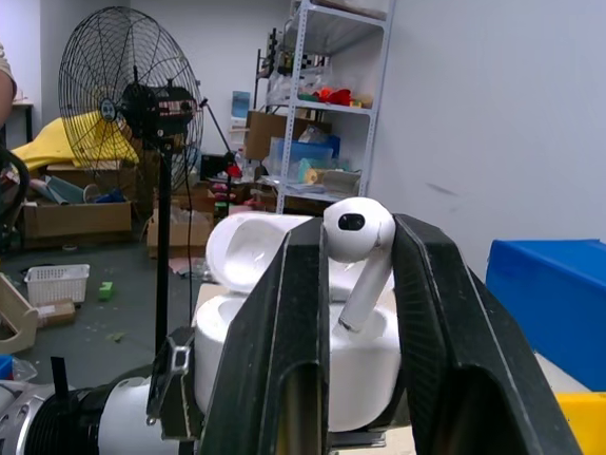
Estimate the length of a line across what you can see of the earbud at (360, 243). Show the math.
Physical size ≈ 2.8 cm
Endpoints: (355, 198), (370, 312)
Apparent size = √((370 - 355)² + (312 - 198)²) = 115 px
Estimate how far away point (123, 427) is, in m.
0.22
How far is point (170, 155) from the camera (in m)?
1.10
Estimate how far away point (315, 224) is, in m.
0.09
